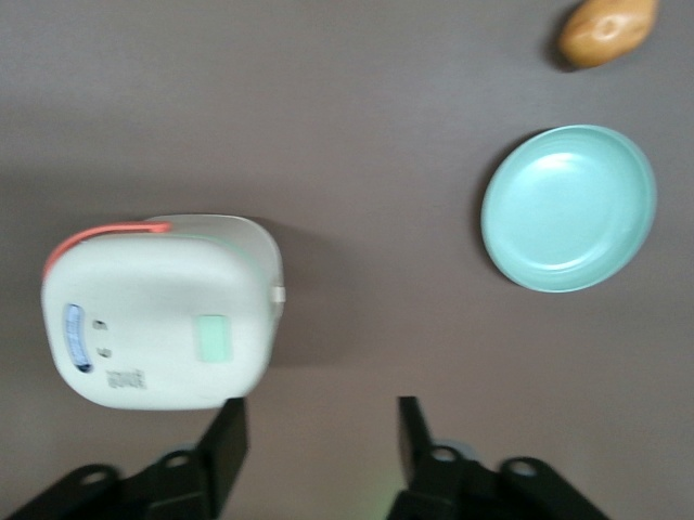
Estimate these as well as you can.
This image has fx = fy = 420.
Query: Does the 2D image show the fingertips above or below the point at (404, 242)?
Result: The fingertips appear below the point at (404, 242) in the 2D image.
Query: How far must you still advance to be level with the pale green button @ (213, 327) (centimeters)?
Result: Around 19.2 centimeters to go.
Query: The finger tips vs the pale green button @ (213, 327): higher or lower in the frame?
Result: The finger tips are lower in the frame.
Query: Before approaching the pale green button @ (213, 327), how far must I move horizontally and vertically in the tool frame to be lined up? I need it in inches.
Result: It's 4.2 inches to the left and 1.1 inches down in the gripper's frame.
